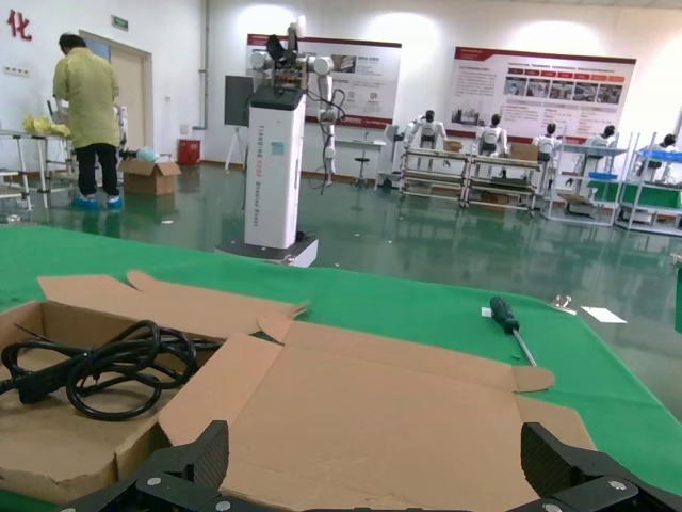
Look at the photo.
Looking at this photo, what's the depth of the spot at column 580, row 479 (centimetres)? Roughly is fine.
12 centimetres
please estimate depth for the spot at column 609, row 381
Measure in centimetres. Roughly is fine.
53 centimetres
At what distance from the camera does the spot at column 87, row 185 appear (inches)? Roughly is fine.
166 inches
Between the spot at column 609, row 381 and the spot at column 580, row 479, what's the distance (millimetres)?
505 millimetres
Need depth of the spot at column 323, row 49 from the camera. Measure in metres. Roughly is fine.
6.29 metres
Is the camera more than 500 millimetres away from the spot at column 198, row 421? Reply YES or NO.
NO
